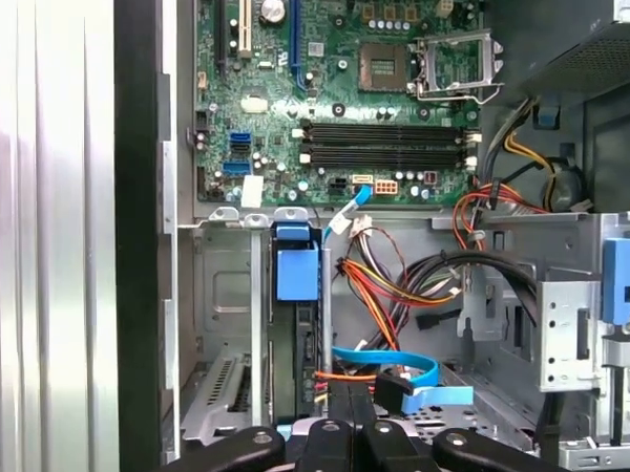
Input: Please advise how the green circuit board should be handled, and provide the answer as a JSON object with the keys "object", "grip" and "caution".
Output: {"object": "green circuit board", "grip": "hold it by its edges once it has been unfastened", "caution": "avoid static discharge and do not press on the components or the exposed socket"}
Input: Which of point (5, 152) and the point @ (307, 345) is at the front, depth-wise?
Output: the point @ (307, 345)
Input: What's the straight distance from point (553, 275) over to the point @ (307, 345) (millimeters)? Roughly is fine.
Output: 166 mm
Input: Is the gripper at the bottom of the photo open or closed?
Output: The gripper appears to be closed.
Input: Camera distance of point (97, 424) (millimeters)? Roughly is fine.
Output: 366 mm
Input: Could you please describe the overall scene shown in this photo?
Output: The photo shows the inside of an opened metal computer case, with a green motherboard mounted in the upper part. Bundles of coloured cables and a blue ribbon-like cable run through the lower part, where there are also metal brackets and blue plastic parts. The black gripper is visible at the bottom edge.
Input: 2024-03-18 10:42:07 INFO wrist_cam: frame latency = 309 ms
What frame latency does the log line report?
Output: 309 ms
